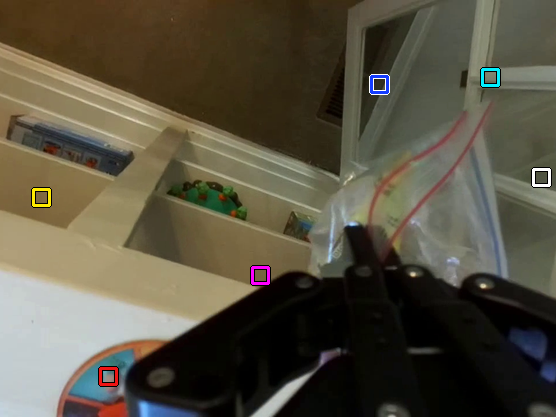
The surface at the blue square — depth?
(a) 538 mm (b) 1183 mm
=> (b)
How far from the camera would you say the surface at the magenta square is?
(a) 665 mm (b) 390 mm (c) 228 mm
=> (a)
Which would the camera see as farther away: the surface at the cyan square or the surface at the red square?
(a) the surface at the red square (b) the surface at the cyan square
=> (b)
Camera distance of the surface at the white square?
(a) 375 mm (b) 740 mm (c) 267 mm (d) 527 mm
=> (d)
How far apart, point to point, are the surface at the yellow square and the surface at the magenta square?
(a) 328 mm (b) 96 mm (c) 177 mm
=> (a)
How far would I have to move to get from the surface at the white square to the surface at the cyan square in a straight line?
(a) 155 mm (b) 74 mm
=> (a)
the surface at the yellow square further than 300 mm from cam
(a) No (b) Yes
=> (b)
